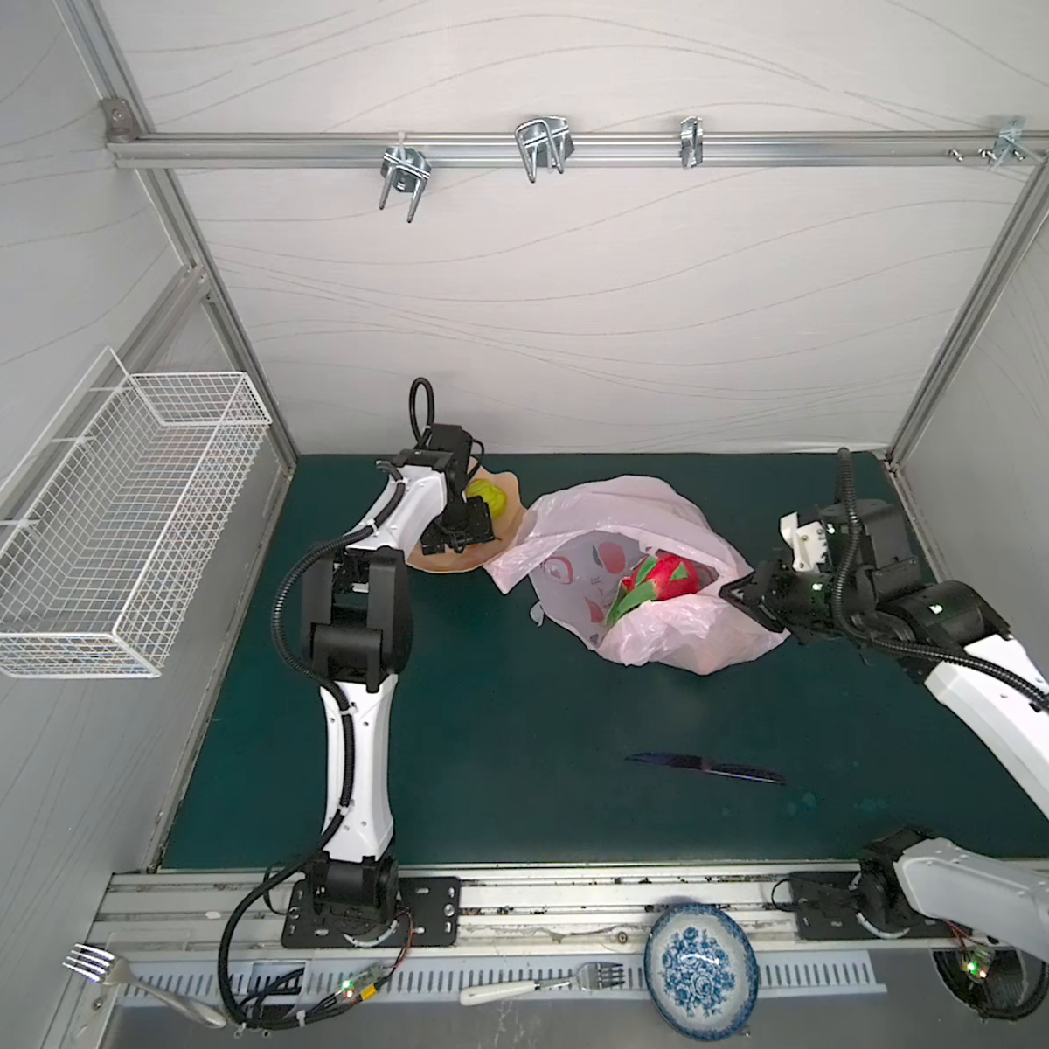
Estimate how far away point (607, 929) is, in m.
0.741
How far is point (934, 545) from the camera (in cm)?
117.4
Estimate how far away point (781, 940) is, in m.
0.746
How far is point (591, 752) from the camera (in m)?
0.871
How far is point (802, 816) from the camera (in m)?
0.830
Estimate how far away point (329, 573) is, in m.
0.606
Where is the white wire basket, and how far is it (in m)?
(160, 462), 0.787 m
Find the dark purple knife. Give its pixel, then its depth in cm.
(683, 760), 87.3 cm
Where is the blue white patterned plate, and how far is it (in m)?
(702, 966), 0.712 m
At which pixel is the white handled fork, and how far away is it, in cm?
(589, 975), 71.4 cm
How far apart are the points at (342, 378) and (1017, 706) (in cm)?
106.1
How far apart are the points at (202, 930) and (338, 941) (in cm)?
16.9
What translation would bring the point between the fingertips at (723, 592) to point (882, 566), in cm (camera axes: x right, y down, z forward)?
9.5, -4.6, -19.5
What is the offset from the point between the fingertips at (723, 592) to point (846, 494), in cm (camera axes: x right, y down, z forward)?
6.6, -11.1, -18.9
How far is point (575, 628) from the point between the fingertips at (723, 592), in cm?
23.8
